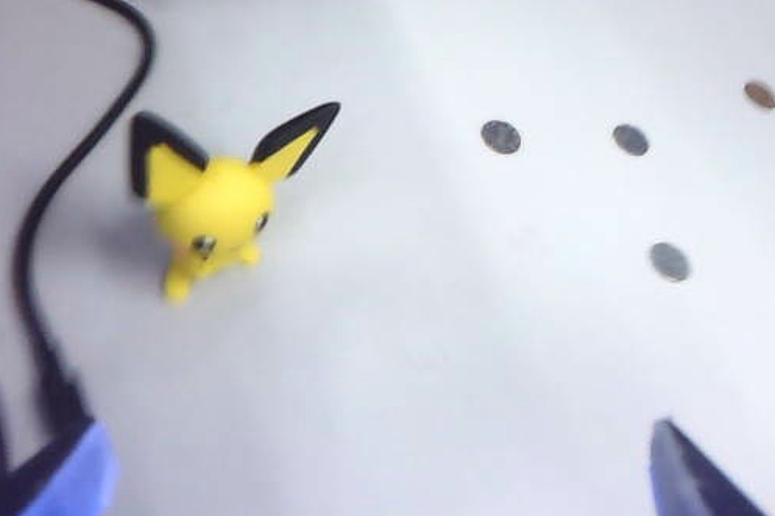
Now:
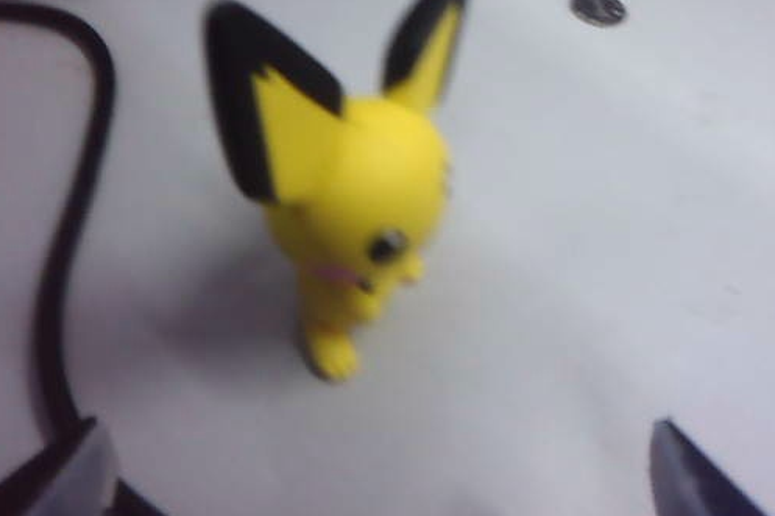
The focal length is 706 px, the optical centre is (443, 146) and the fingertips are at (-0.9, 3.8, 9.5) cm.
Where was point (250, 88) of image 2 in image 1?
[148, 151]
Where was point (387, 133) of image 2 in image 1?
[227, 188]
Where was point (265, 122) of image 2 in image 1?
[151, 168]
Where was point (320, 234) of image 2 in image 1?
[168, 227]
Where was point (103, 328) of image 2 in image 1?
[66, 229]
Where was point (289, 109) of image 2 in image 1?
[169, 165]
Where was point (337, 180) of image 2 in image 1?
[184, 204]
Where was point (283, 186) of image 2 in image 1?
[152, 199]
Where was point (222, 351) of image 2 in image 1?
[120, 262]
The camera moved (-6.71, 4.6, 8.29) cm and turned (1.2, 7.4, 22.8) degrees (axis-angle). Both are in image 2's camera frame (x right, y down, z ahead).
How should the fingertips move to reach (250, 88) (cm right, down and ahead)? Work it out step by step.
In image 1: (148, 151)
Lens distortion: small
Without the rotation = (148, 151) rotated by (-1.2, -7.4, -22.8) degrees = (66, 306)
Disparity in y = 306 - 88 = 218 px
Pixels from centre = 306 - 146 = 160 px
Depth = (focal length × move down - pixels from centre × move ahead) / disparity = (706 × 4.6 - 160 × 8.29) / 218 = (3247.6 - 1326.4) / 218 = 1921.2 / 218 = 8.8 cm
Right of the camera = (x - centre x) × depth / focal length = (250 - 443) × 8.8 / 706 = -2.4 cm
Down from the camera = (y - centre y) × depth / focal length = (88 - 146) × 8.8 / 706 = -0.7 cm
Offset = (right, down, depth) - fingertips = (-2.4, -0.7, 8.8) - (-0.9, 3.8, 9.5) = (-1.5, -4.5, -0.7) cm
Between the fingers? no
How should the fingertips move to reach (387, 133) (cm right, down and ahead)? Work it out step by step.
In image 1: (227, 188)
Lens distortion: small
Without the rotation = (227, 188) rotated by (-1.2, -7.4, -22.8) degrees = (163, 308)
Disparity in x = 163 - 387 = -224 px
Pixels from centre = 163 - 443 = -280 px
Depth = (focal length × move right - pixels from centre × move ahead) / disparity = (706 × (-6.71) - (-280) × 8.29) / (-224) = (-4737.26 - (-2321.2)) / (-224) = -2416.06 / (-224) = 10.8 cm
Right of the camera = (x - centre x) × depth / focal length = (387 - 443) × 10.8 / 706 = -0.9 cm
Down from the camera = (y - centre y) × depth / focal length = (133 - 146) × 10.8 / 706 = -0.2 cm
Offset = (right, down, depth) - fingertips = (-0.9, -0.2, 10.8) - (-0.9, 3.8, 9.5) = (0.0, -4.0, 1.3) cm
Between the fingers? no
